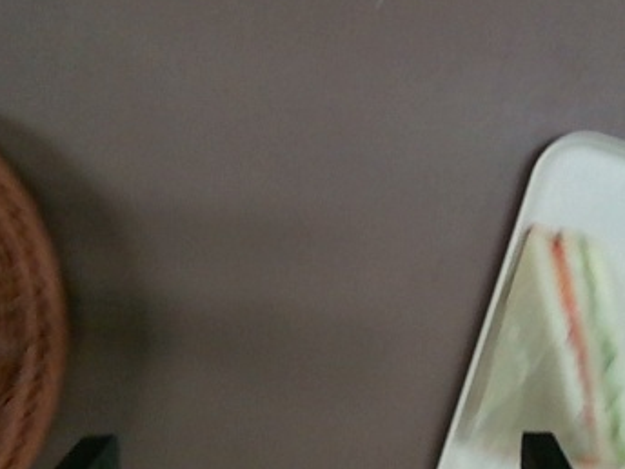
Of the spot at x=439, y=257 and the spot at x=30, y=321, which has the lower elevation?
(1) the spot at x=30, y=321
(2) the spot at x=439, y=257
2
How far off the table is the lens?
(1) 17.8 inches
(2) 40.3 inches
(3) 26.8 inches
1
